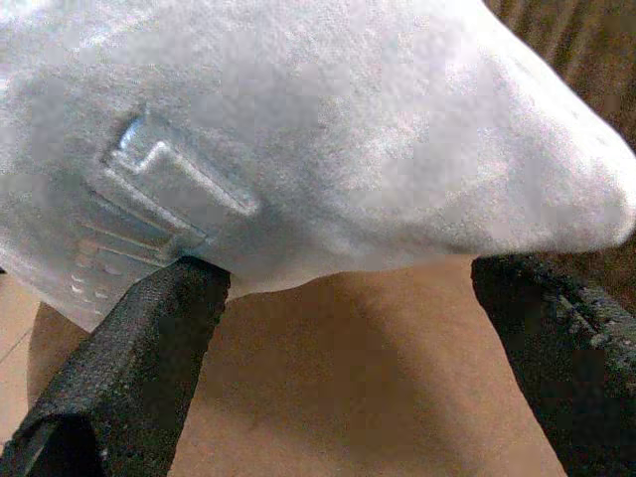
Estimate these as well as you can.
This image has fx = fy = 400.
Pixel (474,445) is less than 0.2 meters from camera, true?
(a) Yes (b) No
b
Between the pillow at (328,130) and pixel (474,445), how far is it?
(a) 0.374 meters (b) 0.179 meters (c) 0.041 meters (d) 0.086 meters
a
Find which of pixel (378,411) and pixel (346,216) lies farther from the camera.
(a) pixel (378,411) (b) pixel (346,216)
a
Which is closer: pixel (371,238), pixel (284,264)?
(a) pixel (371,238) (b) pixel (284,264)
a
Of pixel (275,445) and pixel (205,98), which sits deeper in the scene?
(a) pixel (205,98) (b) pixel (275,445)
b
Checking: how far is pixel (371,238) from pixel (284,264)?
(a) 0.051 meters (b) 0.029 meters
b
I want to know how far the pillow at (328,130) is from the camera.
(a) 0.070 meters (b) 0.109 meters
a
